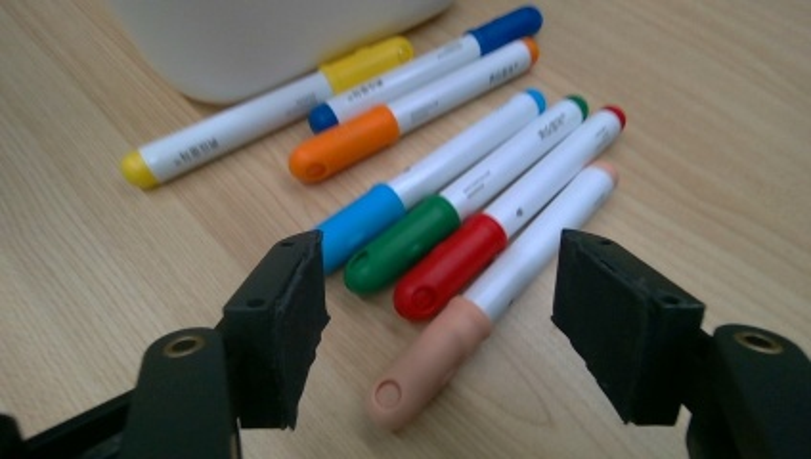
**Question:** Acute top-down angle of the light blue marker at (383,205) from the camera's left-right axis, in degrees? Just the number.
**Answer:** 41

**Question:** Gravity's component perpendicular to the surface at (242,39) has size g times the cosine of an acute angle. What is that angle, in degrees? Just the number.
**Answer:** 89

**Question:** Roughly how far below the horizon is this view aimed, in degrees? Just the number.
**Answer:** 62

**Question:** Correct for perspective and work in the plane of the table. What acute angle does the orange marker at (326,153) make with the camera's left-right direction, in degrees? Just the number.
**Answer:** 36

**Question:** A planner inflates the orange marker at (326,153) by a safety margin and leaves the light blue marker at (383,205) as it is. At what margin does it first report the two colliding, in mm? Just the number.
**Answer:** 14

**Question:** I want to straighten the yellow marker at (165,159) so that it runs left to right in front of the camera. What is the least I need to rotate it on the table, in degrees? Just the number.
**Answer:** 36

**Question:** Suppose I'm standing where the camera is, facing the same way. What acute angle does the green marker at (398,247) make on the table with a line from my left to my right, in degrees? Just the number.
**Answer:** 42

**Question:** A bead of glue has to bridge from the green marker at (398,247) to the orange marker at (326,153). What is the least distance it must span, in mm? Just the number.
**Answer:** 27

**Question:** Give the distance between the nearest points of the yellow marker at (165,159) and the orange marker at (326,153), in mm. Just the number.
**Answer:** 19

